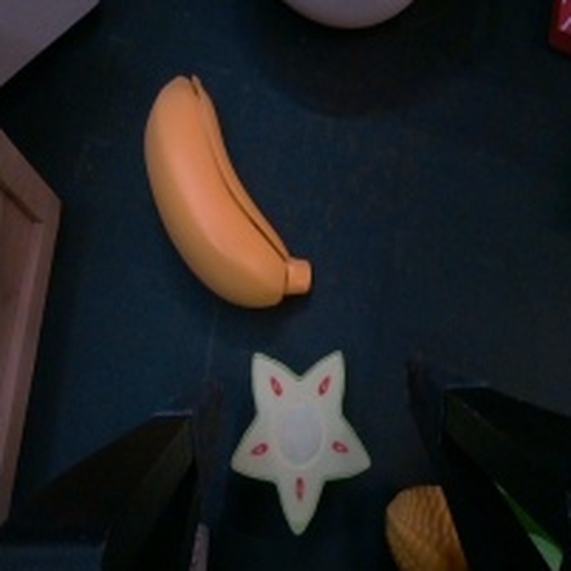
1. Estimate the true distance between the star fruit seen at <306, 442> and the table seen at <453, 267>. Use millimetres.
About 99 mm, straight-line.
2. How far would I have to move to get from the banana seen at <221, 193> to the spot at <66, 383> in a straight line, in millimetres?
Roughly 86 mm.
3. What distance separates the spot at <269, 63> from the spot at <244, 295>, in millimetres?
About 96 mm apart.
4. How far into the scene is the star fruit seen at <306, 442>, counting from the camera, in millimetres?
Close to 151 mm.
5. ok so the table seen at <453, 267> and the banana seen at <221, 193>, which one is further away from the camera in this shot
That would be the table.
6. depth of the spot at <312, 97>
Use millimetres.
It's about 216 mm away.
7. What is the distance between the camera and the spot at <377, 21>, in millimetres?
Roughly 215 mm from the viewpoint.
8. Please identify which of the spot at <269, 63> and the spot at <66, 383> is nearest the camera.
The spot at <66, 383> is closest.
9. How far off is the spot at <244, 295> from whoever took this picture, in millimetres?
Roughly 174 mm.
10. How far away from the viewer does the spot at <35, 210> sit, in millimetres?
178 mm.
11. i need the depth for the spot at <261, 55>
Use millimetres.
I'd say 220 mm.
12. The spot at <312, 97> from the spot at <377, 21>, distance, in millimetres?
Estimated: 42 mm.
